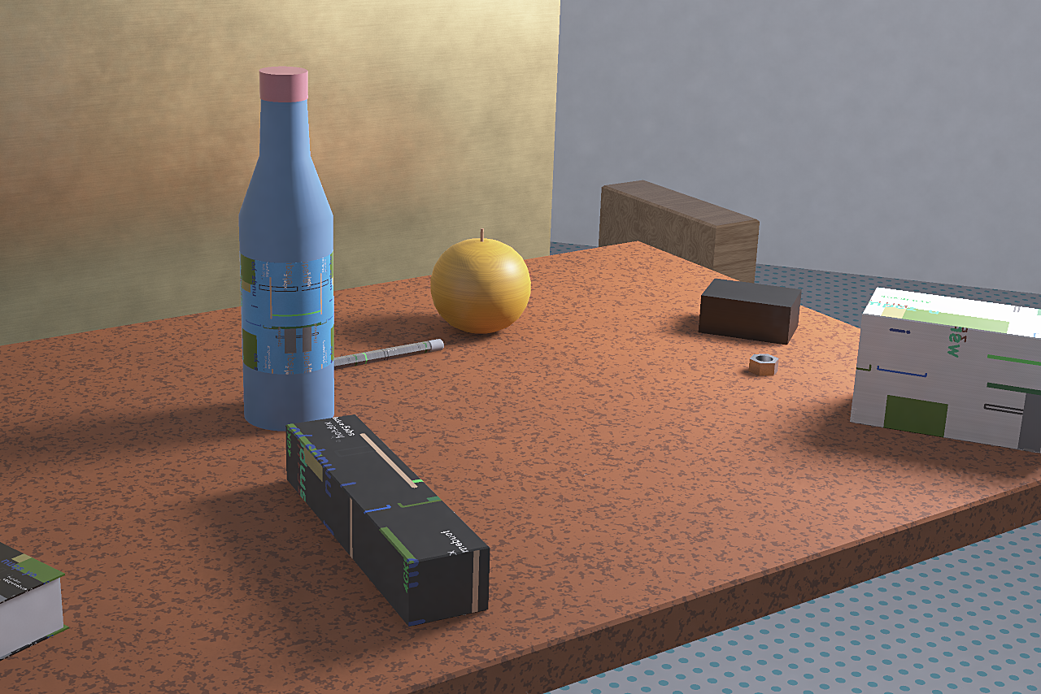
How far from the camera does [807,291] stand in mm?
3776

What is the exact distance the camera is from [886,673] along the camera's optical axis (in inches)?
84.55

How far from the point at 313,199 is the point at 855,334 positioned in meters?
0.482

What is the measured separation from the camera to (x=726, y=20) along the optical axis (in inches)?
149.88

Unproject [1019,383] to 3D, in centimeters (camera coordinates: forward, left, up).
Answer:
(102.4, -32.6, -2.4)

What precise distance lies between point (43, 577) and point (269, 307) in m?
0.279

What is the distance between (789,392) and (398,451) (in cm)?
29.9

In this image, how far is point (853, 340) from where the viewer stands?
1.235 m

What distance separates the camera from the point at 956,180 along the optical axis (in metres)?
3.786

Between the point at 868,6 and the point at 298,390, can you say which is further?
the point at 868,6

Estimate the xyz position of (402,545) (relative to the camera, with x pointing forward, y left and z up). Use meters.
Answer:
(0.799, 0.060, -0.101)

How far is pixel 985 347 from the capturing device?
1.025 meters

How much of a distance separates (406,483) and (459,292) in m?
0.334

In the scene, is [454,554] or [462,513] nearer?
[454,554]

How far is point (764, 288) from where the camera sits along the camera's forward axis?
125.4cm

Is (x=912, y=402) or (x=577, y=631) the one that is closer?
(x=577, y=631)

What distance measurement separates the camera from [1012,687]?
6.973 feet
